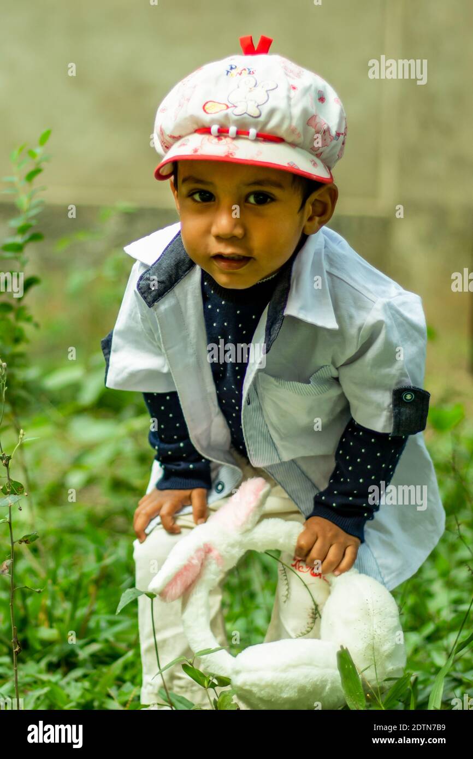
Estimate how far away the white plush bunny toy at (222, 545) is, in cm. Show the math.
Endpoints: (214, 514), (379, 686)
Physical size ≈ 21.7 cm
Apparent size = sqrt((379 - 214)^2 + (686 - 514)^2) = 238 px
Focal length ≈ 2250 px
Distance = focal length * physical size / apparent size = 2250 * 21.7 / 238 = 205.1 cm
